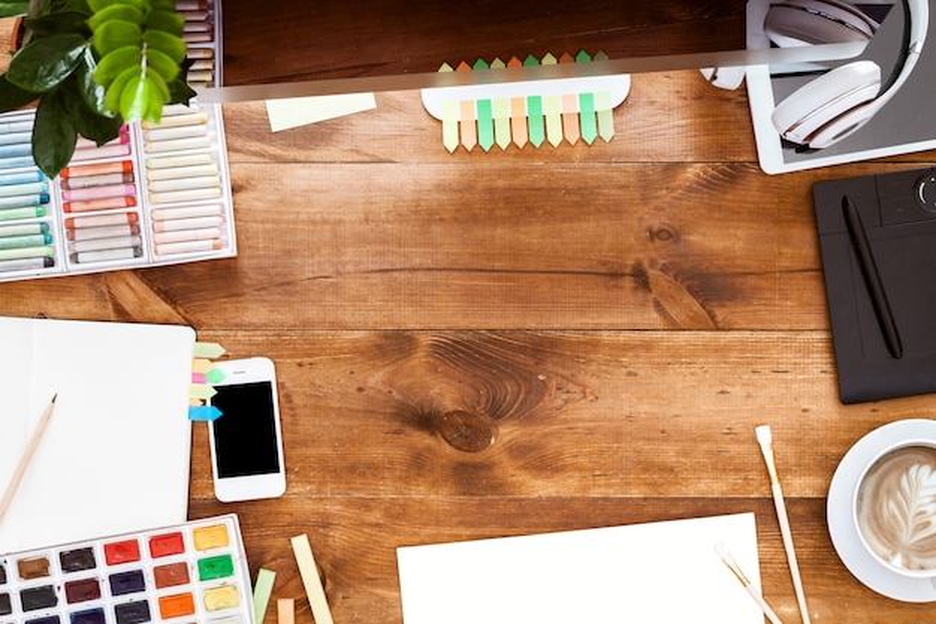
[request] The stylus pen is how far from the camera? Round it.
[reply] 1.2 m.
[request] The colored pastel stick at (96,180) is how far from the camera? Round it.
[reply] 1.2 m.
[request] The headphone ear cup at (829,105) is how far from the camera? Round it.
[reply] 1.1 m.
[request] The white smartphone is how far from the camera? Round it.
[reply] 1.3 m.
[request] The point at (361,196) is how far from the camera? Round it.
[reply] 1.3 m.
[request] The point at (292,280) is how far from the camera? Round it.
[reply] 1.3 m.
